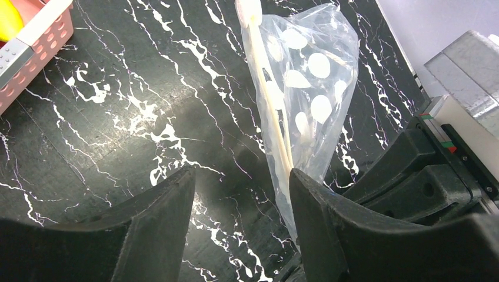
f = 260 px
Tell me the sideways distance I'd have to cover to line up with the pink basket at (50, 39). In cm, please. Just the number. Count right as positive. Answer: -17.6
